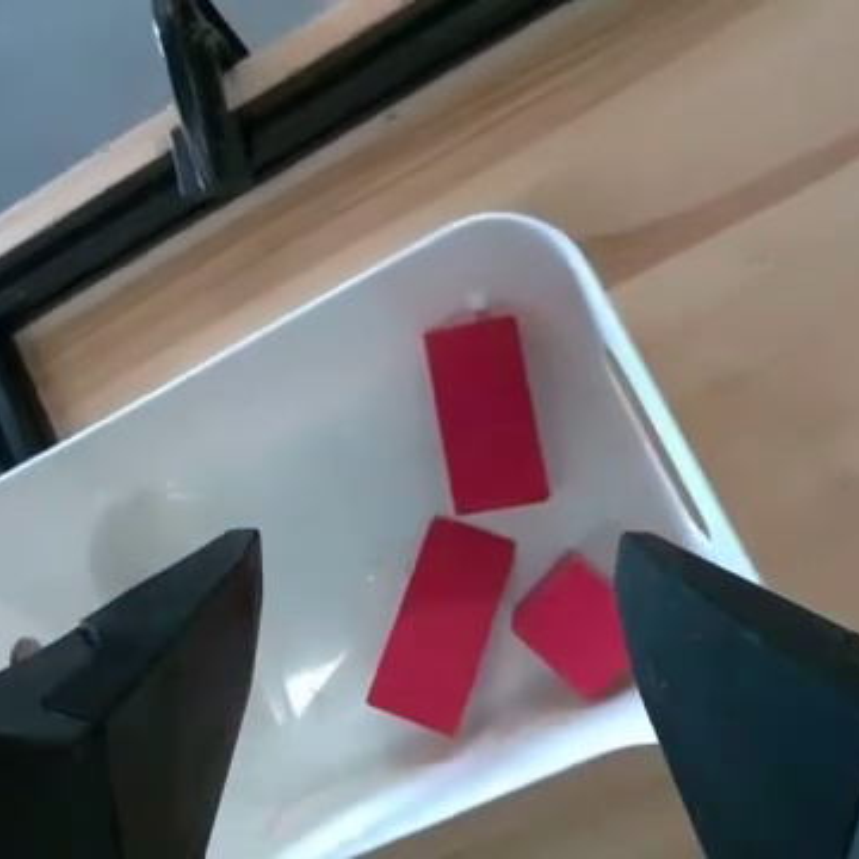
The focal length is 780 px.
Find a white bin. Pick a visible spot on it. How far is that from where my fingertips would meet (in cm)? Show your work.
Where the fingertips would meet: at (453, 572), depth ≈ 11.0 cm
White bin: at (285, 442), depth ≈ 27.9 cm
Forward = object depth - fingertip depth = 27.9 - 11.0 = 16.9 cm
Right of the fingertips ≈ -4.5 cm
Down from the fingertips ≈ -1.7 cm
Distance = √(forward² + right² + down²) = √(16.9² + (-4.5)² + (-1.7)²) = 17.6 cm
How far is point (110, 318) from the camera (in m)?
0.298
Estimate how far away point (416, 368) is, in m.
0.271
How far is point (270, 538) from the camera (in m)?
0.279
